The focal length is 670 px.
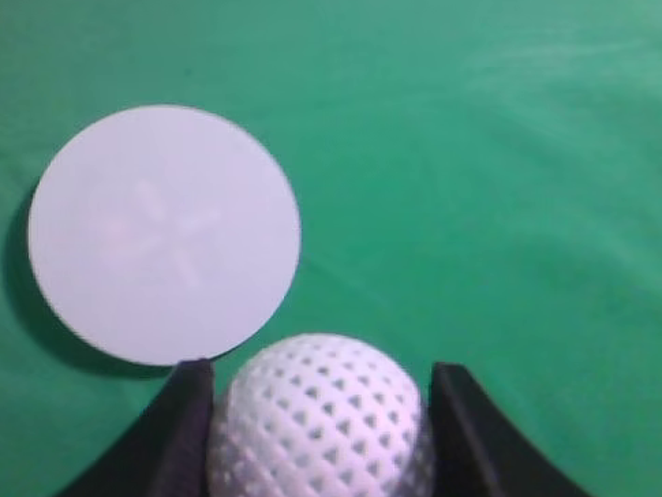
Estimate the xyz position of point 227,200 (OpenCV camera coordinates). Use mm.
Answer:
(-47, -22, 303)

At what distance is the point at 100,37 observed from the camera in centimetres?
31.4

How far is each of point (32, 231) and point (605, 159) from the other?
0.259 metres

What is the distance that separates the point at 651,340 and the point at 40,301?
0.902ft

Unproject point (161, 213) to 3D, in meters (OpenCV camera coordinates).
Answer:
(-0.076, -0.016, 0.300)

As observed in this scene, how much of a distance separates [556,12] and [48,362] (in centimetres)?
28.3

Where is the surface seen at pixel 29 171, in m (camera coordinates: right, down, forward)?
(-0.140, -0.036, 0.309)

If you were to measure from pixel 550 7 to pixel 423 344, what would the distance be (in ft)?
0.547

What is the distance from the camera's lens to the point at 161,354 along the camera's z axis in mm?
297

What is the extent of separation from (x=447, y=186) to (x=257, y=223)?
89 mm

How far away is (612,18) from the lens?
314 millimetres

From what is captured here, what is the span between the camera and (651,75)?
31.2cm

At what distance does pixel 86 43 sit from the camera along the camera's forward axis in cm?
31.4

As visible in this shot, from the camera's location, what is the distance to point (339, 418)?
0.098 meters

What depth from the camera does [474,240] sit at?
0.307 meters

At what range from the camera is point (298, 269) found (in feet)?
1.007

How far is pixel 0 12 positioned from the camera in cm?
31.5

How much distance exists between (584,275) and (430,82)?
0.112m
